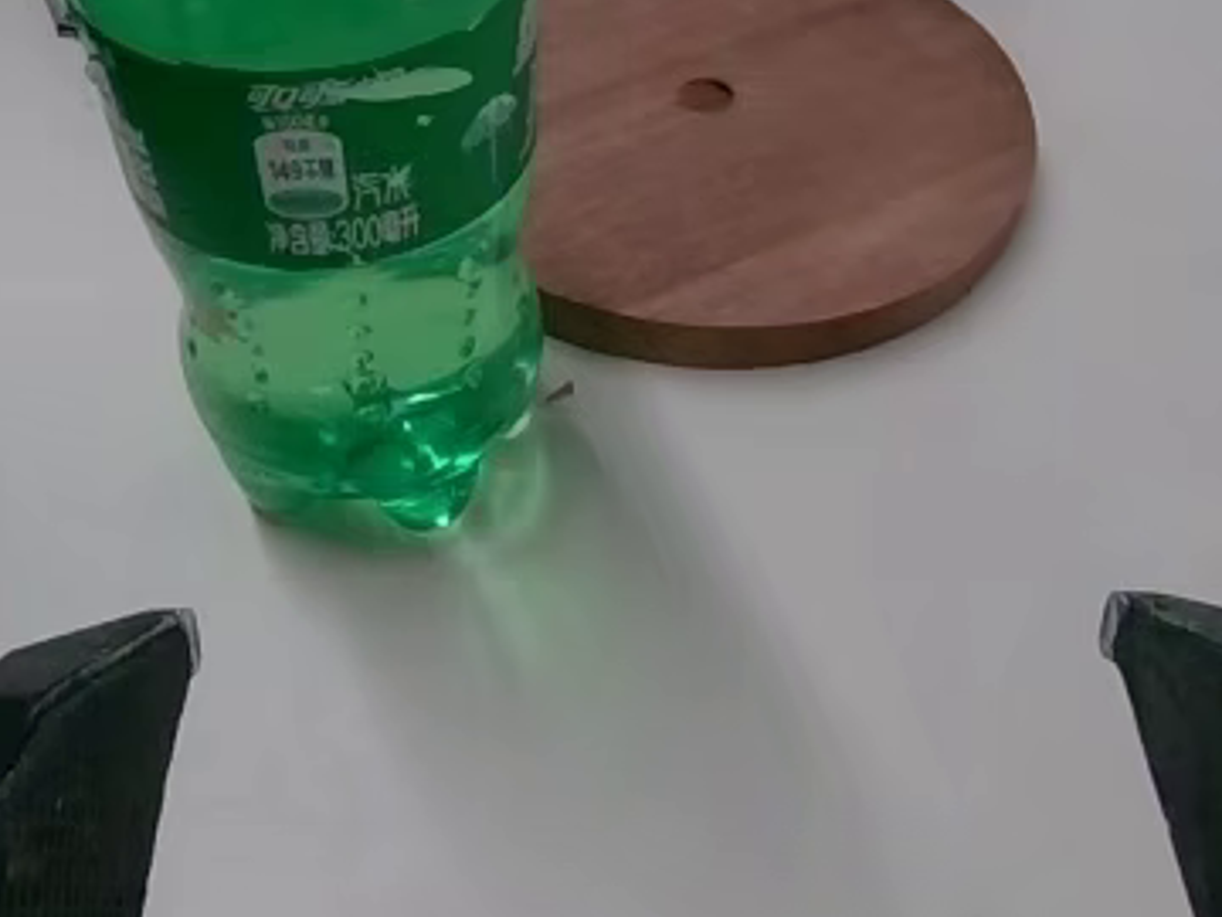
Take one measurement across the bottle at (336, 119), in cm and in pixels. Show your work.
Actual size ≈ 5.3 cm
Edge pixels: (113, 123), (530, 116)
Size in pixels = √((530 − 113)² + (123 − 116)²) = 417 px
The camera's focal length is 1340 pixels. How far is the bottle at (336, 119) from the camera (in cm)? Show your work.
Depth = focal length × actual size / size in pixels = 1340 × 5.3 / 417 = 17.0 cm
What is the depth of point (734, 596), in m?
0.225
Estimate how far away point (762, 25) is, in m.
0.306
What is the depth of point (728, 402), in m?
0.251
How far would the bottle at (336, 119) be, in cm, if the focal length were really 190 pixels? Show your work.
Depth = focal length × actual size / size in pixels = 190 × 5.3 / 417 = 2.4 cm
